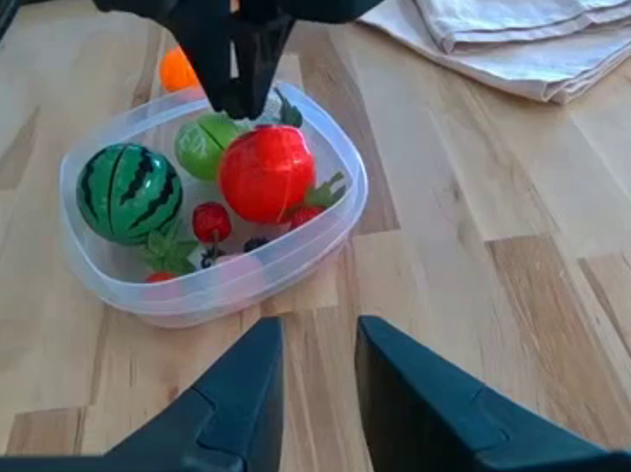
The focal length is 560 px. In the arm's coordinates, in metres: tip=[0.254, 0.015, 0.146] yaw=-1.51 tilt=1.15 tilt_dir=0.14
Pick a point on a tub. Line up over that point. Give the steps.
Tub: pixel (211, 284)
Going straight down, the gripper lands: below the image
Error right in the image ≈ -0.058 m
Error up in the image ≈ 0.111 m
Image right, in the arm's axes = (cos(yaw), sin(yaw)) = (cos(-1.51), sin(-1.51)) = (0.061, -0.998)
Image up, in the arm's axes = (-sin(yaw), cos(yaw)) = (0.998, 0.061)
Move = error right × image right + error up × image up = -0.058 × (0.061, -0.998) + 0.111 × (0.998, 0.061) = (0.107, 0.065) m
Goal = tip + move = (0.254, 0.015) + (0.107, 0.065) = (0.361, 0.080) m
Length of the move = √(0.107² + 0.065²) = 0.125 m
Lined up before moving (within 0.02 m)? 0.125 ≥ 0.02, so no
